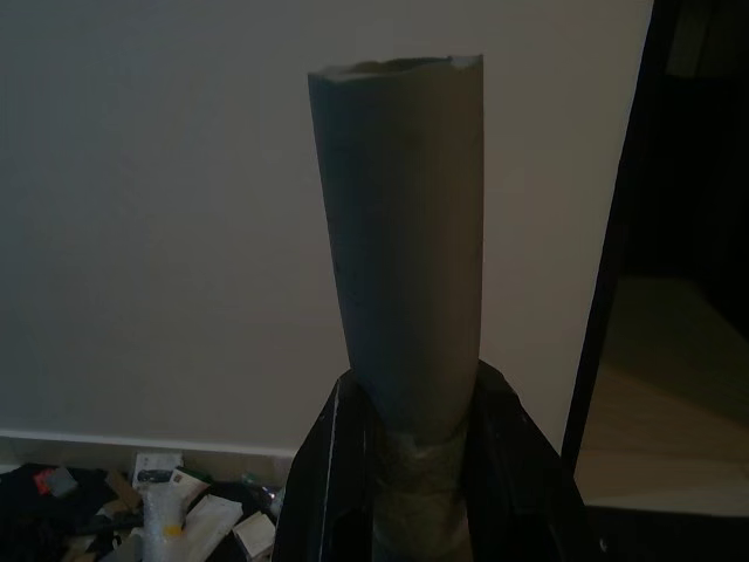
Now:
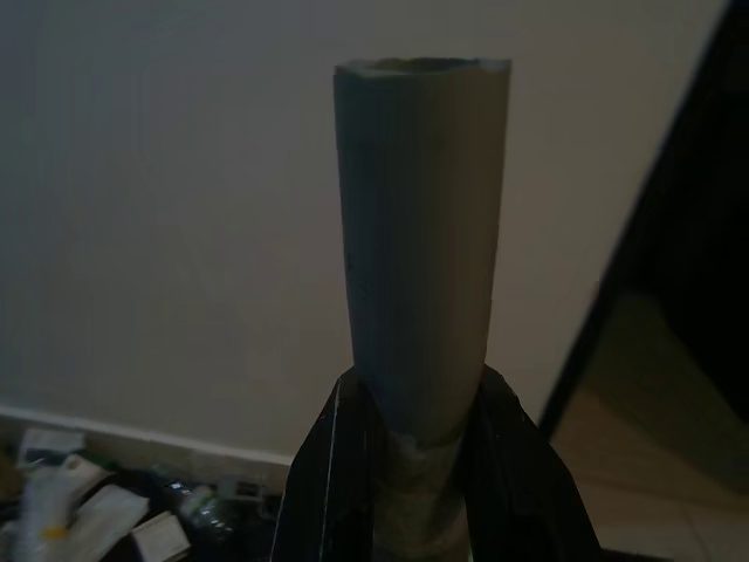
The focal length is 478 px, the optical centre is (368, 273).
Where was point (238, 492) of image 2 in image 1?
hidden
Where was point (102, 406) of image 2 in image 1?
[195, 427]
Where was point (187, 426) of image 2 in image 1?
[267, 436]
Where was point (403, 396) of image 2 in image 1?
on the gripper
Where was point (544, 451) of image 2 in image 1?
on the gripper
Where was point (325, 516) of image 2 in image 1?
on the gripper
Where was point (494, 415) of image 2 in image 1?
on the gripper
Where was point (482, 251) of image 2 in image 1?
on the gripper
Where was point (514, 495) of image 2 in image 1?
on the gripper
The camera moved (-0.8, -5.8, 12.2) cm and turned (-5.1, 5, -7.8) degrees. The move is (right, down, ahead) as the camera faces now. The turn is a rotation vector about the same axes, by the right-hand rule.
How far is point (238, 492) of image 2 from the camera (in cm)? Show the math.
Match in image 1: hidden, so can't triangulate
Estimated depth ≈ 78.8 cm
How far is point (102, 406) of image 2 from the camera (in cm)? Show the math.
Match in image 1: (195, 427)
Lens distortion: small
Corrected for the turn = (195, 427) rotated by (5.1, -5, 7.8) degrees = (134, 358)
Disparity in y = 358 − 406 = -48 px
Pixels from centre = 358 − 273 = 85 px
Depth = (focal length × move down − pixels from centre × move ahead) / disparity = (478 × (-5.8) − 85 × 12.2) / (-48) = (-2772.4 − 1037) / (-48) = -3809.4 / (-48) = 79.4 cm
